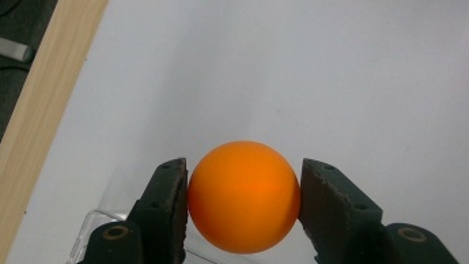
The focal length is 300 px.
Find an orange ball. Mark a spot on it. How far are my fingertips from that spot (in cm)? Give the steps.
Where the fingertips would meet: at (244, 183), depth ≈ 11.4 cm
Orange ball: at (244, 195), depth ≈ 8.0 cm
Forward = object depth - fingertip depth = 8.0 - 11.4 = -3.4 cm
Right of the fingertips ≈ -0.3 cm
Down from the fingertips ≈ 0.1 cm
Total distance = √(forward² + right² + down²) = √((-3.4)² + (-0.3)² + 0.1²) = 3.4 cm
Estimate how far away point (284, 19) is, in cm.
31.8
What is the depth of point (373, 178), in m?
0.281
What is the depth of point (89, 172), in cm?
34.5
